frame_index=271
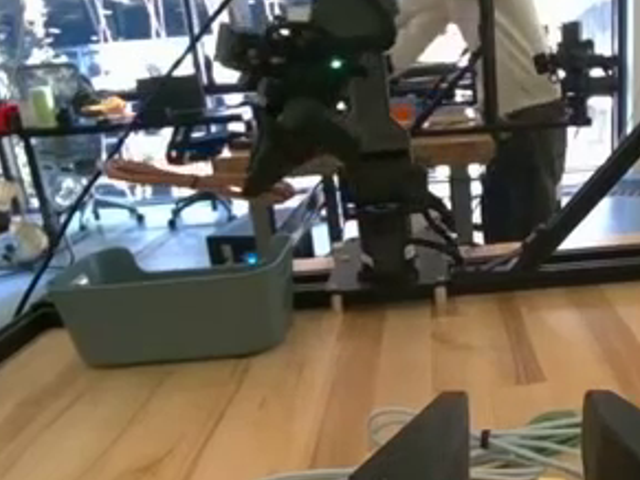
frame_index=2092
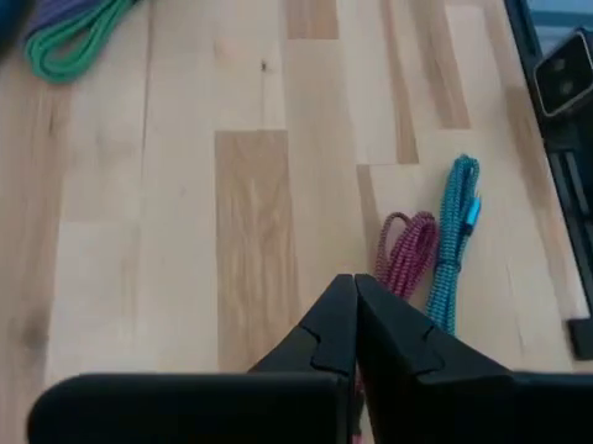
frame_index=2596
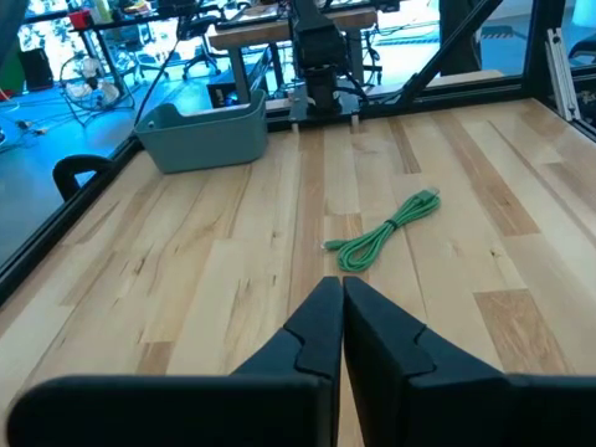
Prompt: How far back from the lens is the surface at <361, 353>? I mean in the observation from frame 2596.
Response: 3 inches.

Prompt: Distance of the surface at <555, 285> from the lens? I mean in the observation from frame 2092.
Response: 10 inches.

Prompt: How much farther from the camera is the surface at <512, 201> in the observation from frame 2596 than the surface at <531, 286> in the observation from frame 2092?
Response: 8 inches.

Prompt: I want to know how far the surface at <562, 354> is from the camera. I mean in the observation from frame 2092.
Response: 9 inches.

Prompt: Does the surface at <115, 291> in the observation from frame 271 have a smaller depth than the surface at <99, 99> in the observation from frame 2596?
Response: Yes.

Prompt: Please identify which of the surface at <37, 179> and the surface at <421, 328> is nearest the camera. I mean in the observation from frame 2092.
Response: The surface at <421, 328>.

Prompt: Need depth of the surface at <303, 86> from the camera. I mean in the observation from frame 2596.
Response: 31 inches.

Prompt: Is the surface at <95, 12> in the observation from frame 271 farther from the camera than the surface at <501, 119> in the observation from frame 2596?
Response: Yes.

